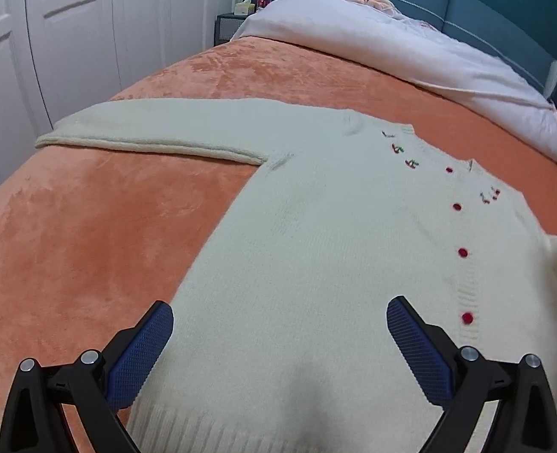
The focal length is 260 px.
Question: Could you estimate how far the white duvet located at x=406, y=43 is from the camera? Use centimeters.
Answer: 68.8 cm.

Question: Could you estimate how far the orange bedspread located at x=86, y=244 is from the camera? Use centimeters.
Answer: 18.2 cm.

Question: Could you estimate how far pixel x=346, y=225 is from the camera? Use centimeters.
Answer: 23.3 cm.

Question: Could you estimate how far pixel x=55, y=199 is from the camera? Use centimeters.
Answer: 20.2 cm.

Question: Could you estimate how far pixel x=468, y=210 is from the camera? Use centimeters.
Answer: 28.7 cm.

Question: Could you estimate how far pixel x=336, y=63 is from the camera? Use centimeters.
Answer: 71.0 cm.

